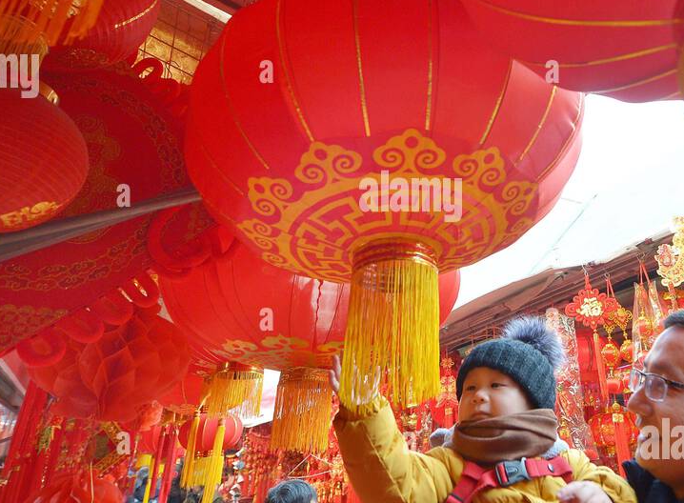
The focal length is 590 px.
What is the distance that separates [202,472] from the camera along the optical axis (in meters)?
3.24

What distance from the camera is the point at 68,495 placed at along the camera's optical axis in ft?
10.7

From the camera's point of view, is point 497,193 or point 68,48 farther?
point 68,48

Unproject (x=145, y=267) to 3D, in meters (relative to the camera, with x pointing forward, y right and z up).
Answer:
(2.17, -0.68, -0.05)

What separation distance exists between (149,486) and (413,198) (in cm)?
435

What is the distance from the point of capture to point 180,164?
2.09 meters

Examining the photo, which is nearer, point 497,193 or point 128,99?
point 497,193

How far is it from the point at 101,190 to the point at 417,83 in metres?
1.19

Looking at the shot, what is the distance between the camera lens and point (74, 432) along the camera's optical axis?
3683 millimetres

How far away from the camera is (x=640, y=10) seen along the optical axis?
0.85 metres

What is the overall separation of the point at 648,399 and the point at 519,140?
64 cm

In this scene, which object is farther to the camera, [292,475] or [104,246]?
[292,475]

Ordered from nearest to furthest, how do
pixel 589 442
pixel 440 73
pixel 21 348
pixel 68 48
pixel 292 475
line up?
pixel 440 73 → pixel 68 48 → pixel 21 348 → pixel 589 442 → pixel 292 475

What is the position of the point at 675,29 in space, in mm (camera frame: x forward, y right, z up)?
(862, 524, 349)

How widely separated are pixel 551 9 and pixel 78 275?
66.9 inches

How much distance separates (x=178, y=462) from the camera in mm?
6973

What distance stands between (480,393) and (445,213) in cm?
44

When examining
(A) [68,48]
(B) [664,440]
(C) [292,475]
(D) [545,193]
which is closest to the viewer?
(B) [664,440]

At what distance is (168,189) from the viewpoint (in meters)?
2.05

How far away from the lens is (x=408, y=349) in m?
1.43

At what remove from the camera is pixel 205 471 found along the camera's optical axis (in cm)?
323

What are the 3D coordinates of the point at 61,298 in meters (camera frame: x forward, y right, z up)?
(2.02, -0.89, -0.15)

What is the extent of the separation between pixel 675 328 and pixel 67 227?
64.6 inches
